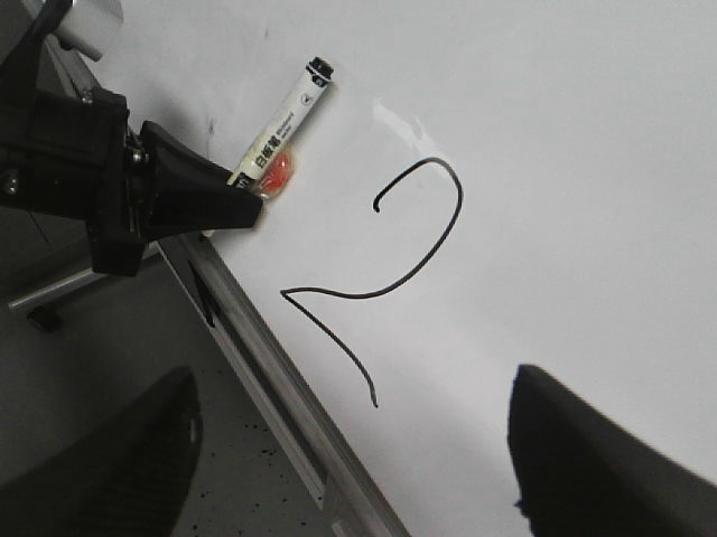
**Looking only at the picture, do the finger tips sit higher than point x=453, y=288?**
No.

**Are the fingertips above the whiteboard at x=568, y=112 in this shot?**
No.

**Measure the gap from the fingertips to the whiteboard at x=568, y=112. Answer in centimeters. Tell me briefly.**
approx 18.9 centimeters

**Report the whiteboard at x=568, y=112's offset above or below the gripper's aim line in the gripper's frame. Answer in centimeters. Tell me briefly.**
Move the gripper 4.4 centimeters up.

